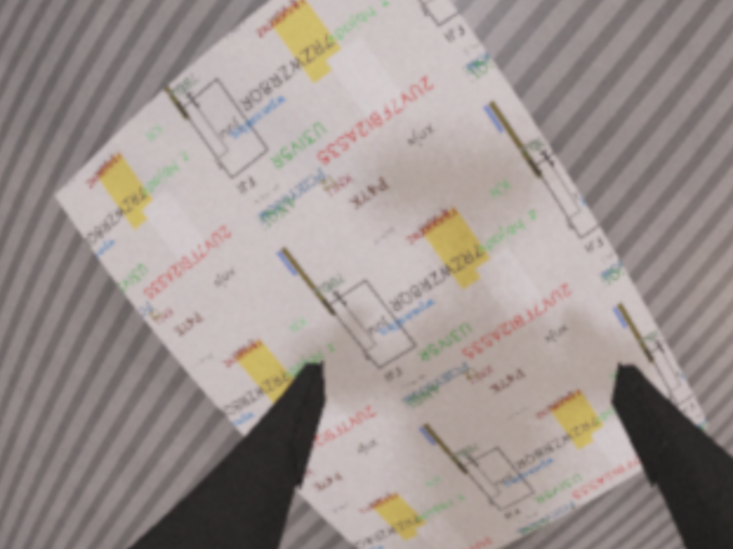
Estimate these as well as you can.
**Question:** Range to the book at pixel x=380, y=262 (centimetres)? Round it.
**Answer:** Approx. 21 centimetres.

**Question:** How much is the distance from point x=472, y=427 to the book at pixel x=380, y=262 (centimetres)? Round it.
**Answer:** Approx. 8 centimetres.

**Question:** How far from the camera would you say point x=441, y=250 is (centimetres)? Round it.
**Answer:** Approx. 21 centimetres.

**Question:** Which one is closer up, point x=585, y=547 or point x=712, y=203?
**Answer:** Point x=712, y=203.

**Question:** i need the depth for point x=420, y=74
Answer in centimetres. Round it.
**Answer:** Approx. 19 centimetres.

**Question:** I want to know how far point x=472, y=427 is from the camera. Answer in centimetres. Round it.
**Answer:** Approx. 23 centimetres.

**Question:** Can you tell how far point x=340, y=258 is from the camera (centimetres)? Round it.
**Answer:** Approx. 21 centimetres.

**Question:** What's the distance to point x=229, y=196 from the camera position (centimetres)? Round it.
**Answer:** Approx. 21 centimetres.

